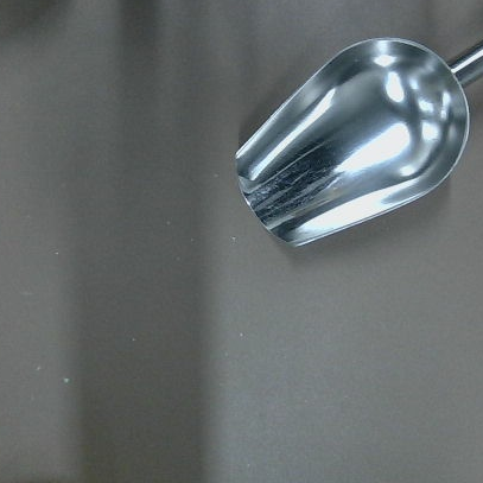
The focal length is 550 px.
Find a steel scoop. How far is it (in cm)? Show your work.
Pixel: (358, 139)
Edges: (375, 39), (466, 141)
Span in the image = √((466 − 375)² + (141 − 39)²) = 137 px
Physical span ≈ 8.0 cm
Depth = focal length × physical span / span in the image = 550 × 8.0 / 137 = 32.1 cm
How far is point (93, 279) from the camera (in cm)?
35.7
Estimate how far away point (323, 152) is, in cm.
33.6
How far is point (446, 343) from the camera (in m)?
0.36
